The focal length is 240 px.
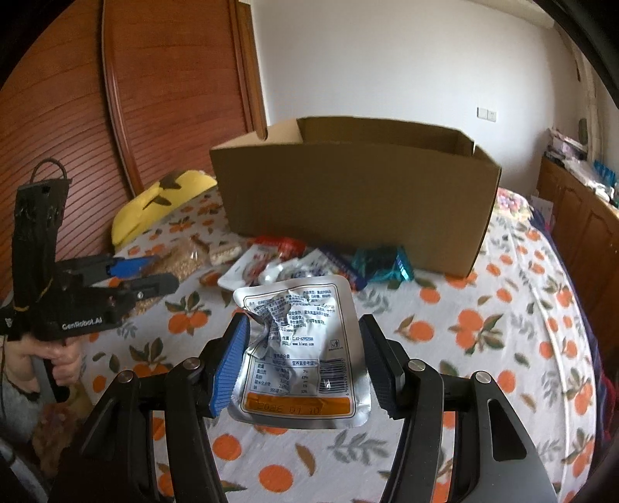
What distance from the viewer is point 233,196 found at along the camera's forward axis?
0.278 metres

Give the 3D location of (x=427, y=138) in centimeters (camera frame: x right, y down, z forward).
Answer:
(20.6, -19.4, 32.2)

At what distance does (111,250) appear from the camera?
2.046 feet

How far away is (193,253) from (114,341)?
0.467ft

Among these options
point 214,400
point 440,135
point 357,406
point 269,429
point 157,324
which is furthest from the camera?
point 440,135

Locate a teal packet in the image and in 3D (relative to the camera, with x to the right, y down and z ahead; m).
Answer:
(383, 265), at (0.076, 0.009, 0.219)

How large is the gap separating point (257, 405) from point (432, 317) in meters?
0.161

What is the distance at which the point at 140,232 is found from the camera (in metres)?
0.527

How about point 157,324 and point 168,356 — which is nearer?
point 168,356

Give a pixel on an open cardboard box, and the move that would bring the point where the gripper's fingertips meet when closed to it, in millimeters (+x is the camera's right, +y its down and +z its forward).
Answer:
(356, 193), offset (47, -93, 79)

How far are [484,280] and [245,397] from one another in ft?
0.822

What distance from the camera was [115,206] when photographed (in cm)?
60.9

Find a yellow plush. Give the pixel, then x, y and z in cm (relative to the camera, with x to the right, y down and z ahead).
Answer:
[163,197], at (-41.8, -17.4, 60.7)

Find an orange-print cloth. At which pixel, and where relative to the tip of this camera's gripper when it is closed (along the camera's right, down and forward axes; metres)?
[483,320], offset (0.163, 0.023, 0.036)

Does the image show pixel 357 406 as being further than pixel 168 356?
No

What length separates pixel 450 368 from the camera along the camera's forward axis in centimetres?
14.1

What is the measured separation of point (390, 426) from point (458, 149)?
0.371 metres

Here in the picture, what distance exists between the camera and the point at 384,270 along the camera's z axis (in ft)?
0.705

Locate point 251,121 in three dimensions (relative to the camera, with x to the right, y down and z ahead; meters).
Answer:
(-0.271, -0.706, 1.092)

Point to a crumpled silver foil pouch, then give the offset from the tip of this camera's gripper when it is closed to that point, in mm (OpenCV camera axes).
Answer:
(301, 348), offset (-2, 6, -26)

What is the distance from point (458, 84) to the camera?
1158 mm

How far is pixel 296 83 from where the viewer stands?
1.719 metres
